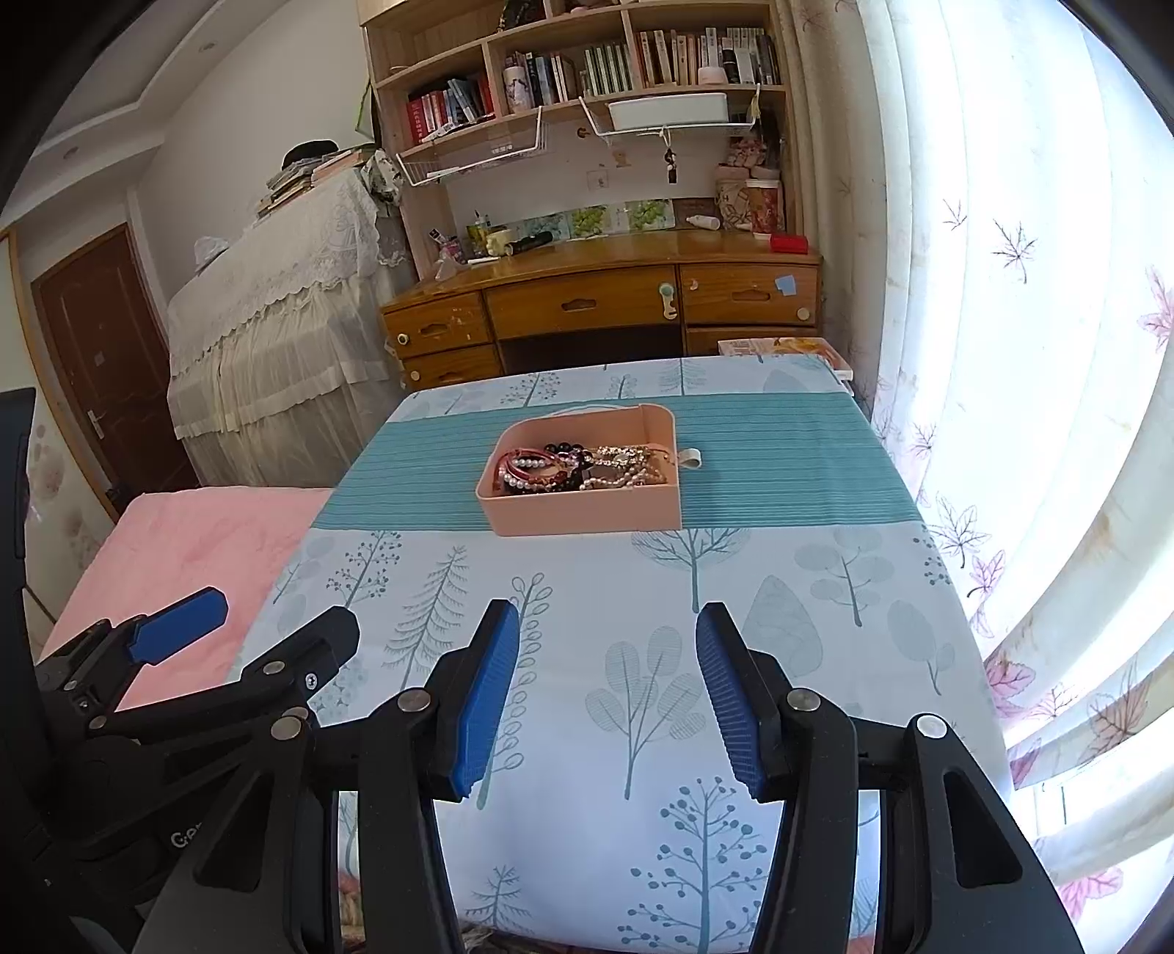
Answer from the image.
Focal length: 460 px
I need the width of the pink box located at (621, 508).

8.0 inches

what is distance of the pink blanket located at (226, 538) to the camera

30.2 inches

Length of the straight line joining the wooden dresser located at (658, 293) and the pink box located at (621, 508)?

33.2 inches

